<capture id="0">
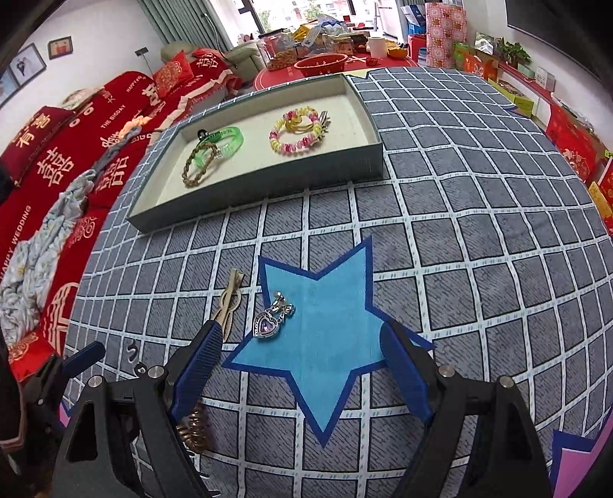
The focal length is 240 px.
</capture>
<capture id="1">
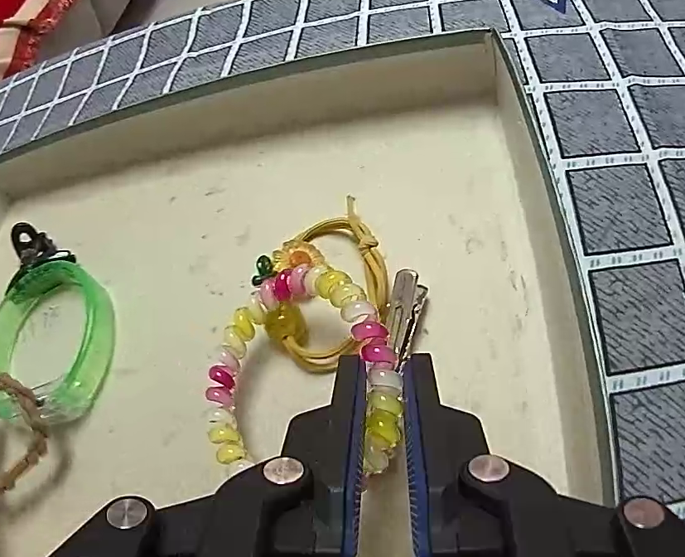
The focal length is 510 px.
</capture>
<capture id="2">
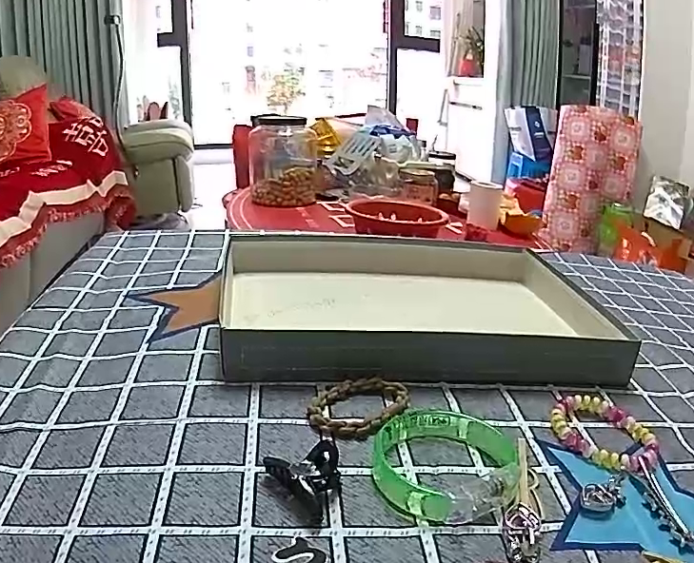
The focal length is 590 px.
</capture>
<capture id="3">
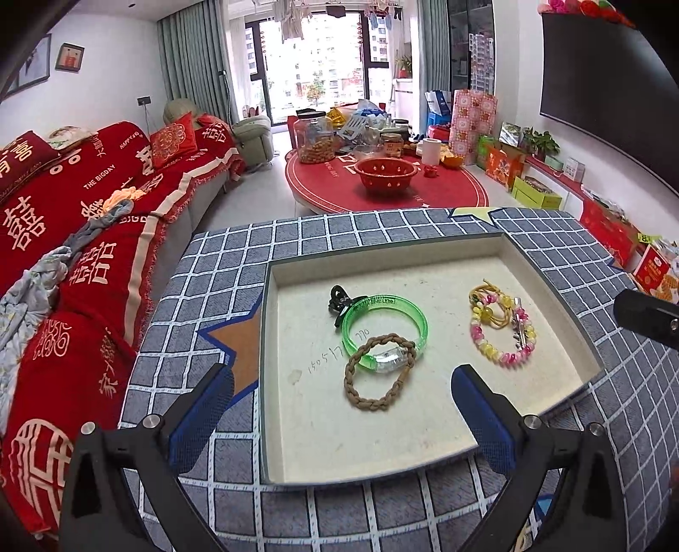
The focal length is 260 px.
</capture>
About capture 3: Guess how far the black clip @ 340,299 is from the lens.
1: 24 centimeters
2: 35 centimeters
1
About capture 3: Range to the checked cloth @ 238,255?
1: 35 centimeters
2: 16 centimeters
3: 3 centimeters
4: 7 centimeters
1
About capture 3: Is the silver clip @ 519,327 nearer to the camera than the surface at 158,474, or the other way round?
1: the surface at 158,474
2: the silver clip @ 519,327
1
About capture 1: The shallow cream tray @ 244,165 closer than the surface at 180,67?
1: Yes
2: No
1
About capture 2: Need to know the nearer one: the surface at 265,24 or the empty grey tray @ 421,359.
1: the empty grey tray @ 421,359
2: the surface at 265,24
1
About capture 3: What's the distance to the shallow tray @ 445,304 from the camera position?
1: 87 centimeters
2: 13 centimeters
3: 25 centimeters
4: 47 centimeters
3
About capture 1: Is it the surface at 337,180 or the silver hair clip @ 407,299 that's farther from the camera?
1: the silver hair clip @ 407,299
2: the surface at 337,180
2
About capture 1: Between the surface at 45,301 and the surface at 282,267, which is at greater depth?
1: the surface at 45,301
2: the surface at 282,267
1
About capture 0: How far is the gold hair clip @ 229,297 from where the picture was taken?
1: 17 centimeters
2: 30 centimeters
1
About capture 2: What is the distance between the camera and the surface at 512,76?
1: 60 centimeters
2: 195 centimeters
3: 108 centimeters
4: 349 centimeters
4
